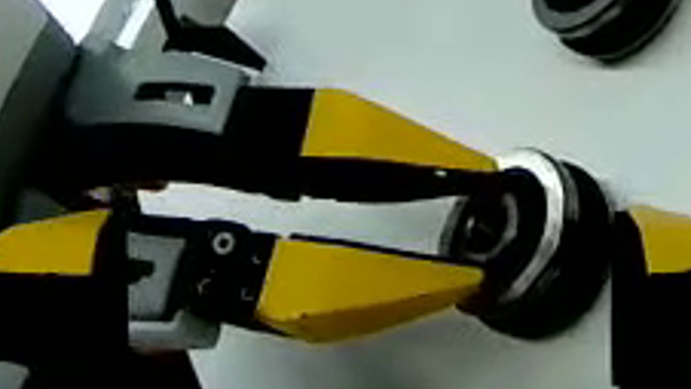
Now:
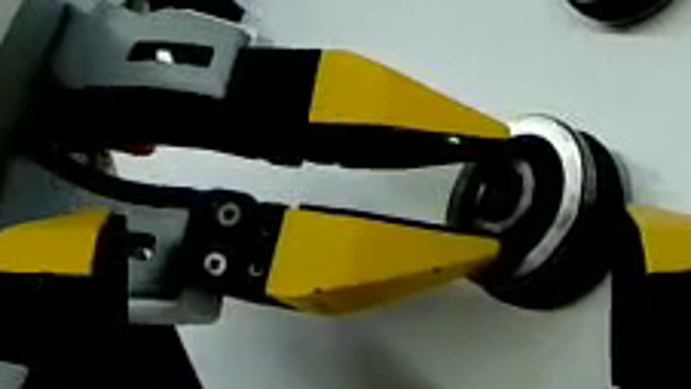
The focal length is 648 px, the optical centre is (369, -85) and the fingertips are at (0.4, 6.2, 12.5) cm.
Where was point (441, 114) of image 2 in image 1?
[429, 149]
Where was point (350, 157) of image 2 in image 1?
[345, 192]
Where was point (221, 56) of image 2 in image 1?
[222, 95]
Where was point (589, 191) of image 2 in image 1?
[571, 219]
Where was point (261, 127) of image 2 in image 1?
[257, 161]
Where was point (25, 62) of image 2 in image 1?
[38, 100]
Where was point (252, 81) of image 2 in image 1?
[248, 117]
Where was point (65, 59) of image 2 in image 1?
[75, 98]
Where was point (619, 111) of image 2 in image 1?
[605, 142]
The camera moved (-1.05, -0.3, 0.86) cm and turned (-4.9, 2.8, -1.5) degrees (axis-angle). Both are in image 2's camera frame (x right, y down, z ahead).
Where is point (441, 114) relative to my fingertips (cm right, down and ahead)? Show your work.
Same point in image 1: (429, 149)
Lens distortion: small
Without the rotation = (429, 149) rotated by (4.9, -2.8, 1.5) degrees = (391, 89)
Parallax in x = 391 − 441 = -50 px
Pixels from centre = 391 − 369 = 22 px
Depth = (focal length × move right − pixels from centre × move ahead) / parallax = (648 × (-1.05) − 22 × 0.86) / (-50) = (-680.4 − 18.92) / (-50) = -699.32 / (-50) = 14.0 cm
Right of the camera ≈ 1.6 cm
Down from the camera ≈ 4.5 cm
From the fingertips = (right, down, depth) − fingertips = (1.6, 4.5, 14.0) − (0.4, 6.2, 12.5) = (1.2, -1.7, 1.5) cm
Between the fingers? maybe
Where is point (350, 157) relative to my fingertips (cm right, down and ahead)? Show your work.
Same point in image 1: (345, 192)
Lens distortion: noticeable, but triangulation still works here
Without the rotation = (345, 192) rotated by (4.9, -2.8, 1.5) degrees = (308, 128)
Parallax in x = 308 − 350 = -42 px
Pixels from centre = 308 − 369 = -61 px
Depth = (focal length × move right − pixels from centre × move ahead) / parallax = (648 × (-1.05) − (-61) × 0.86) / (-42) = (-680.4 − (-52.46)) / (-42) = -627.94 / (-42) = 15.0 cm
Right of the camera ≈ -0.5 cm
Down from the camera ≈ 5.9 cm
From the fingertips = (right, down, depth) − fingertips = (-0.5, 5.9, 15.0) − (0.4, 6.2, 12.5) = (-0.9, -0.3, 2.5) cm
Between the fingers? no
